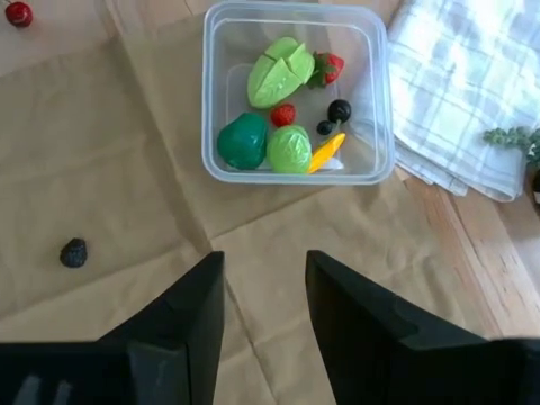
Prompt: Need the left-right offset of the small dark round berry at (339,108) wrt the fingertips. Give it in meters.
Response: right 0.095 m

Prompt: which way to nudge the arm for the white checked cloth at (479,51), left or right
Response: right

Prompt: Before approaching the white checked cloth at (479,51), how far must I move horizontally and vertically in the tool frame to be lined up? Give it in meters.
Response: right 0.264 m and up 0.074 m

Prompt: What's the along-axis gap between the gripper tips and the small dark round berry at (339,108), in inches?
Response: approximately 11.3 in

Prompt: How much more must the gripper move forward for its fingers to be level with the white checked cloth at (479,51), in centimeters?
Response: approximately 34.6 cm

